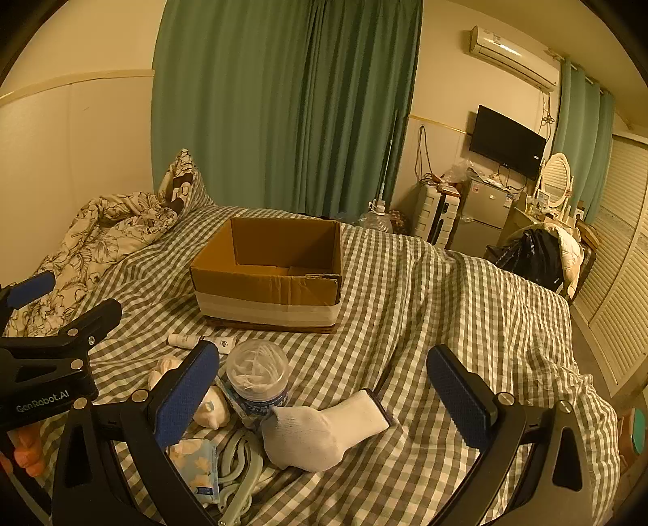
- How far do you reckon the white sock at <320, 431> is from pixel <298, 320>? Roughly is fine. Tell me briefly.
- Around 18 centimeters, point to point.
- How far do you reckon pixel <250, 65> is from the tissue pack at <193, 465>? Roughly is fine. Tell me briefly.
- Around 160 centimeters, point to point.
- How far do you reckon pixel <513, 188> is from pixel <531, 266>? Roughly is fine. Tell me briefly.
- Around 120 centimeters, point to point.
